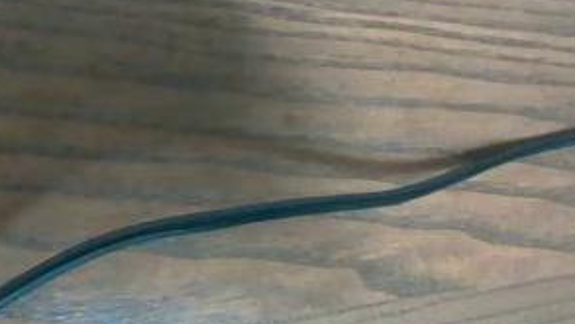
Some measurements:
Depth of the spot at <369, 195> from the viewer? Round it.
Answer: 20 centimetres.
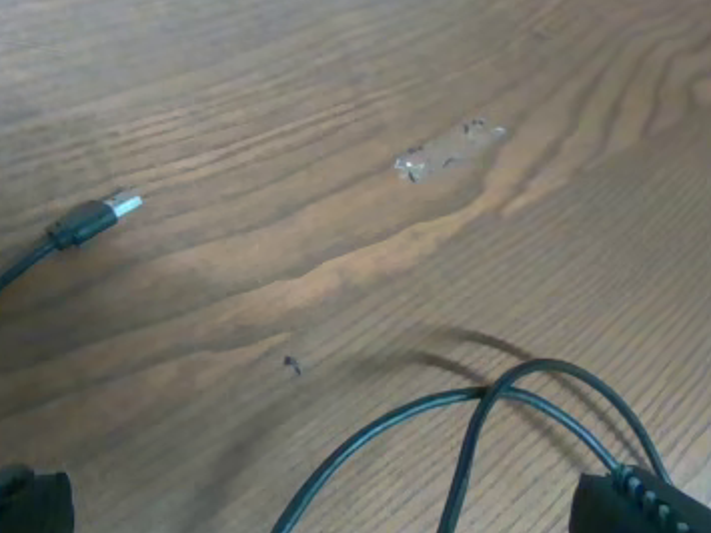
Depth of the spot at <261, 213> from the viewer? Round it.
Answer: 28 centimetres.
